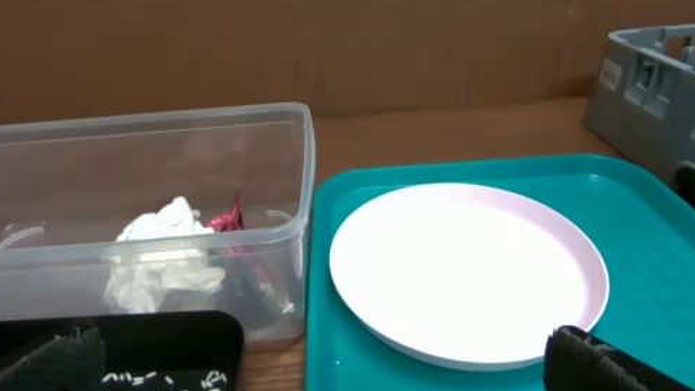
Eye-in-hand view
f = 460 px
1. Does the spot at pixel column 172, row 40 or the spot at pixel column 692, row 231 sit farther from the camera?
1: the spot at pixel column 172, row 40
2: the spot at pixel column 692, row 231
1
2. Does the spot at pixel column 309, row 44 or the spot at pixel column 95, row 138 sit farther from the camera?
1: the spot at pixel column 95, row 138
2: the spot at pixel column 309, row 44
2
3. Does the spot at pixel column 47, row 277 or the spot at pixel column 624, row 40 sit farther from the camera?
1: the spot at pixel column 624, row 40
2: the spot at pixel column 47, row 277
1
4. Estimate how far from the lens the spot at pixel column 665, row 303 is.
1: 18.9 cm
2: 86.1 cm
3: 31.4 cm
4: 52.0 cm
3
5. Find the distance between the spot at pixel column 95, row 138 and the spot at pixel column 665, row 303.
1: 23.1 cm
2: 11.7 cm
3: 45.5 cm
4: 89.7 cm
3
